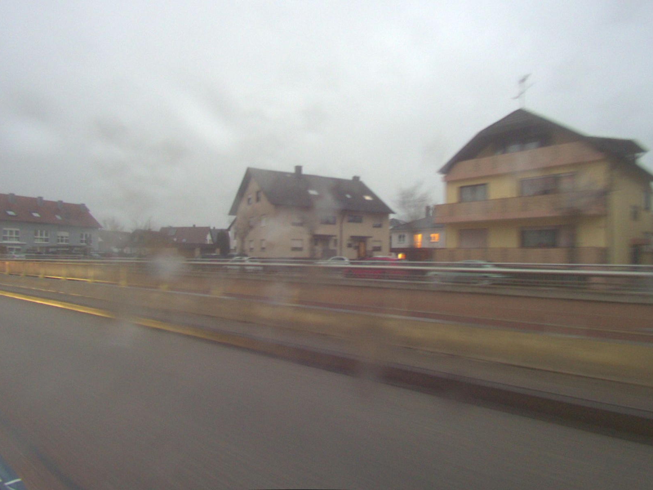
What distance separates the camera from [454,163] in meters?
27.1

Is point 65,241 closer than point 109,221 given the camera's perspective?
No

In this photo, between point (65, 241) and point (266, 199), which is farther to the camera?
point (65, 241)

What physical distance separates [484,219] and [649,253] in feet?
43.3

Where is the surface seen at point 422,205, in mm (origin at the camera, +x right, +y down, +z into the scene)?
(4047, -1618, 17508)

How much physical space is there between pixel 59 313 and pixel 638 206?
103 feet

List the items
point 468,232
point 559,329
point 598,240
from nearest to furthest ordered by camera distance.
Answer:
point 559,329
point 598,240
point 468,232

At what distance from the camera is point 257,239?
46.0 m

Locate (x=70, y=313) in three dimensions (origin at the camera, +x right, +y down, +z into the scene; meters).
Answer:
(-6.30, 1.65, 9.68)

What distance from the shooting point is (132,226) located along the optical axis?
34.6 metres

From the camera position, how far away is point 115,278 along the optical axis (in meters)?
10.8

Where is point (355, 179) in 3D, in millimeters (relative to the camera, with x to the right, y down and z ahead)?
(3867, -8617, 55072)

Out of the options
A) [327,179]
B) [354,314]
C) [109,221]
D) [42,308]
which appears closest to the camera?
[42,308]

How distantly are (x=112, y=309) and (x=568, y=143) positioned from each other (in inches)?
916

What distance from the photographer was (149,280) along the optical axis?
9811mm

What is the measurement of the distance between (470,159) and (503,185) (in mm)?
2633

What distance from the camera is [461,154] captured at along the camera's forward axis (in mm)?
26627

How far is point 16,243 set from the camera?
61.2m

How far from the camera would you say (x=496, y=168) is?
25.2 m

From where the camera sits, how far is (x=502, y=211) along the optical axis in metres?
23.9

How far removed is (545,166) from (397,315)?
1453 centimetres

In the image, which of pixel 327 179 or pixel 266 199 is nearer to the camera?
pixel 266 199

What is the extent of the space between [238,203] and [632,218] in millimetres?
39001
